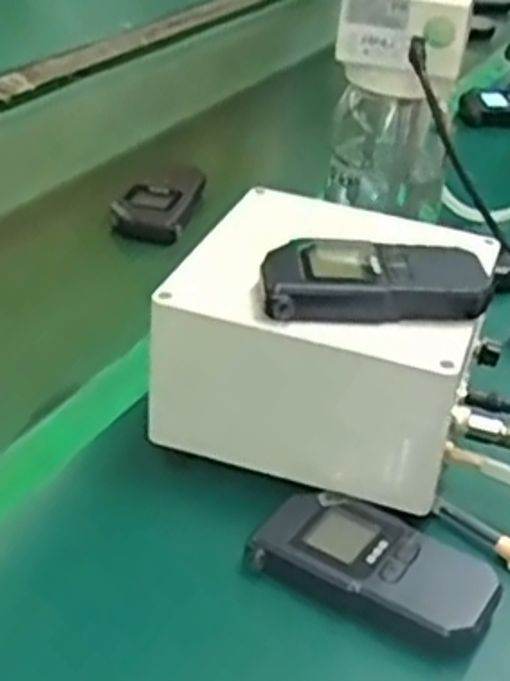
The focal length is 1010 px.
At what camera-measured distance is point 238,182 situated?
1.691 metres

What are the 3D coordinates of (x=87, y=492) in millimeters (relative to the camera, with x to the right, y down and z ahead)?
(-85, 78, 526)

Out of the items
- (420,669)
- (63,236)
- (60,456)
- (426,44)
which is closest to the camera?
(420,669)

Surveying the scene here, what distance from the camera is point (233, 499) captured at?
1.740 ft

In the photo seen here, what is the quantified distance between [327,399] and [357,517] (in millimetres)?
65

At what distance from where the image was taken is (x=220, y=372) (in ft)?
1.654

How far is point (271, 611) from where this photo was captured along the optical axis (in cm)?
47.9

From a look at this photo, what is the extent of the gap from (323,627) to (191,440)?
12.2 centimetres

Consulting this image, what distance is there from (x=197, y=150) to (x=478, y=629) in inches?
51.46

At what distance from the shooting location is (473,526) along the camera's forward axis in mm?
526

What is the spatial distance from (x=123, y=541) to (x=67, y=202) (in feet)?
1.213

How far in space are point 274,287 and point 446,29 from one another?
23.6 cm

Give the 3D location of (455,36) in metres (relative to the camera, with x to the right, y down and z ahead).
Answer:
(0.124, -0.188, 0.615)

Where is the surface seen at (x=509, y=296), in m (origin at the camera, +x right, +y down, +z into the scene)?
(0.183, -0.031, 0.712)

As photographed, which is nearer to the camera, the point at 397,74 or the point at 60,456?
the point at 60,456

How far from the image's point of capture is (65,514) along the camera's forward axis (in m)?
0.511

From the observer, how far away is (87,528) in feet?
1.644

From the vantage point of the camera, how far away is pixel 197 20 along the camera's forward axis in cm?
122.5

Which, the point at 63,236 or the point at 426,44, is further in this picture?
the point at 63,236

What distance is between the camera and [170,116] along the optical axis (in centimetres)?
135.3

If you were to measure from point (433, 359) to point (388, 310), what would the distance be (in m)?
0.037

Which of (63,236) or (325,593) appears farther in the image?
(63,236)

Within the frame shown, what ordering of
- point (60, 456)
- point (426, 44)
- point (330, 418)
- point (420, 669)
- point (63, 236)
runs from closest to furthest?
point (420, 669) < point (330, 418) < point (60, 456) < point (426, 44) < point (63, 236)
